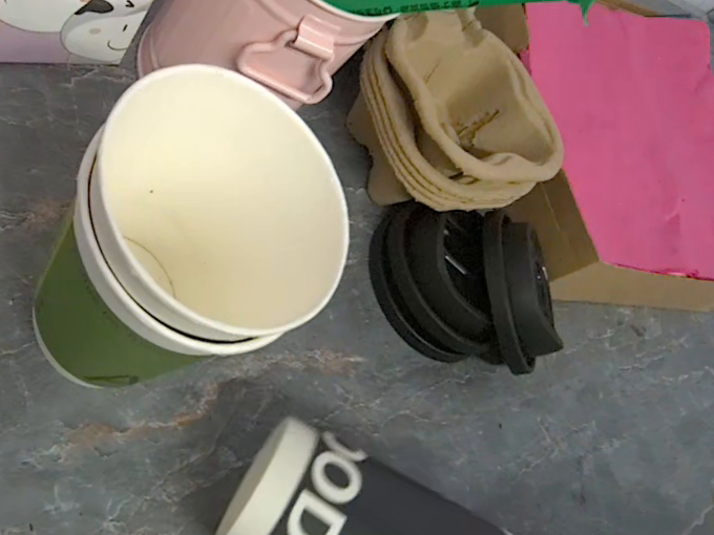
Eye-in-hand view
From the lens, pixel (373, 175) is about 18 inches away.
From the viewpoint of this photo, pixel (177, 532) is 12 inches away.
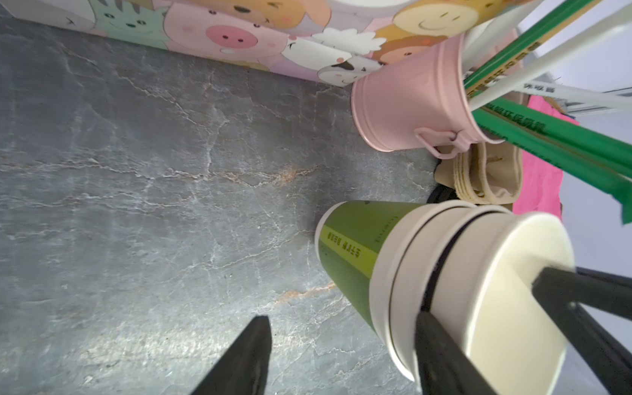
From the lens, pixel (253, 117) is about 8 inches away.
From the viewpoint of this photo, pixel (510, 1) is 4 inches away.
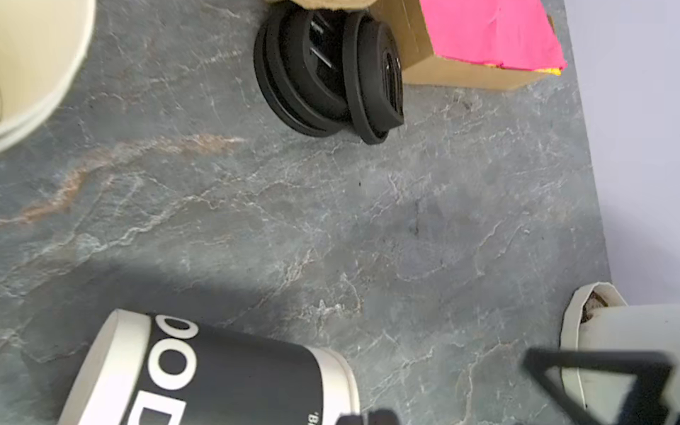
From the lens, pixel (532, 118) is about 21 inches away.
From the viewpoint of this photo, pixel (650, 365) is 10 inches away.
